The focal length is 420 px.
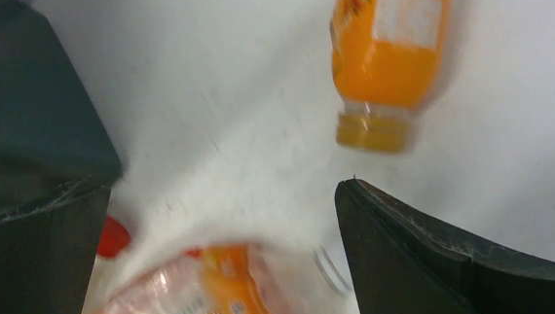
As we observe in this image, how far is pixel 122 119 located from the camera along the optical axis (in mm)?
352

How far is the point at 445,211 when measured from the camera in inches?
10.32

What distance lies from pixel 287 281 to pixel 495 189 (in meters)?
0.132

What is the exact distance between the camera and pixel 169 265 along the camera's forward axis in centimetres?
26.8

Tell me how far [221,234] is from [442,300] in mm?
236

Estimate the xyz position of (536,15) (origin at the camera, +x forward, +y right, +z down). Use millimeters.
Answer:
(261, 151, -84)

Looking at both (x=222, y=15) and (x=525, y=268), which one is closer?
(x=525, y=268)

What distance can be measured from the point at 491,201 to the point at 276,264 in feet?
0.432

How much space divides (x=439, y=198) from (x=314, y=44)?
5.22 inches

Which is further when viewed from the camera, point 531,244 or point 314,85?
point 314,85

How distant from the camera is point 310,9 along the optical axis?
0.309m

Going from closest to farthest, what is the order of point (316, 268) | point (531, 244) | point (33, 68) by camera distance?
point (531, 244) → point (316, 268) → point (33, 68)

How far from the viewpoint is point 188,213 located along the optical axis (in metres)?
0.318

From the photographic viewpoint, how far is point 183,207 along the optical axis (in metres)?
0.320

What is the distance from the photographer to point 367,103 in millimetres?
242

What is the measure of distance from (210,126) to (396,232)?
0.237 meters

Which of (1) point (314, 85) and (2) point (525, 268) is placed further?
(1) point (314, 85)

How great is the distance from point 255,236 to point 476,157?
148mm

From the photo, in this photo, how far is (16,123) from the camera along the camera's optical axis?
0.796 feet

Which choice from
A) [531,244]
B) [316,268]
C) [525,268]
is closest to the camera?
[525,268]

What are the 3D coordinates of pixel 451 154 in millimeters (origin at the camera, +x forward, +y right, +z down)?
(265, 103, -2)

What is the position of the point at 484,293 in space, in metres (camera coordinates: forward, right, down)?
(0.070, 0.032, 0.021)

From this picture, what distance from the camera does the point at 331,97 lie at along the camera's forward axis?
0.294 m
